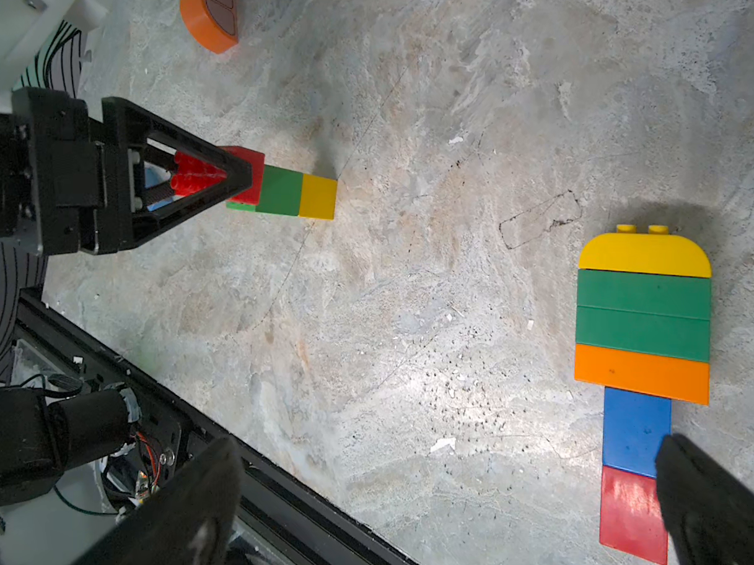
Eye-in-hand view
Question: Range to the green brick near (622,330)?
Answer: about 22.4 cm

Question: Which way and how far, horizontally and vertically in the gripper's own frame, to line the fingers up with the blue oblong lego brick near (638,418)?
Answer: right by 10.2 cm; down by 9.4 cm

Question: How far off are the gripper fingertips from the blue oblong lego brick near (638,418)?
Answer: about 16.6 cm

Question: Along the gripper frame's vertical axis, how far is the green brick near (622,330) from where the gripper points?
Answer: down by 6.0 cm

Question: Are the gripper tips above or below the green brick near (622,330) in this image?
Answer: below

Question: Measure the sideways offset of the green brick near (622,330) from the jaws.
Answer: right by 9.6 cm

